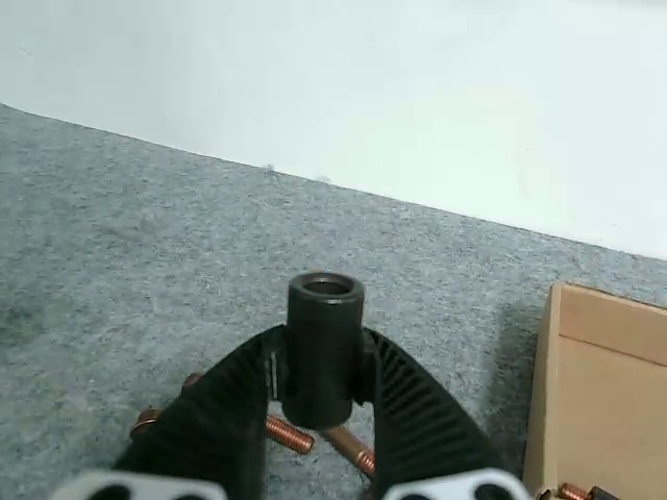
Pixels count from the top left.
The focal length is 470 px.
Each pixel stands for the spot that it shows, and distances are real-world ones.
[request] What's the spatial distance between the spot at x=598, y=386 and the spot at x=28, y=396?
[reply] 31.6 centimetres
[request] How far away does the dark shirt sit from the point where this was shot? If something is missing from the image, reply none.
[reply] none
[request] Which one is closer up, the spot at x=39, y=40 or the spot at x=81, y=274?
[reply] the spot at x=81, y=274
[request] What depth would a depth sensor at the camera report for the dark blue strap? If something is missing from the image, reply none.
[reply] none
[request] Point to a black sleeve, then give the depth in centimeters. If something is missing from the image, reply none.
[reply] x=324, y=345, 12.0 centimetres
